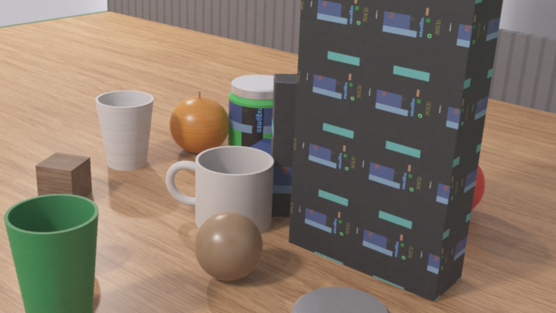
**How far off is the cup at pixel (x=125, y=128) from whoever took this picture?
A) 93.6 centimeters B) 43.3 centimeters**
A

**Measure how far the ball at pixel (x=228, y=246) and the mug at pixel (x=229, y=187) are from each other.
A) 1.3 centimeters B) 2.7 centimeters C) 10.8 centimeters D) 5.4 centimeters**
C

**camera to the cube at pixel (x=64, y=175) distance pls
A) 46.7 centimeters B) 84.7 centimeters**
B

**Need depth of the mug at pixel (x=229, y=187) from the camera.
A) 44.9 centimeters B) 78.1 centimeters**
B

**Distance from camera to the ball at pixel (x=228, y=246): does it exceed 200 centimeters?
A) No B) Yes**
A

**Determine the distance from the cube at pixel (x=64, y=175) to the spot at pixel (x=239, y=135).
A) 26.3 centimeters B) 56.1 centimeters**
A

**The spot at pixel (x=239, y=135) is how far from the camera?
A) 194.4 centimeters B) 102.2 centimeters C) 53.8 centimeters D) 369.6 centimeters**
B

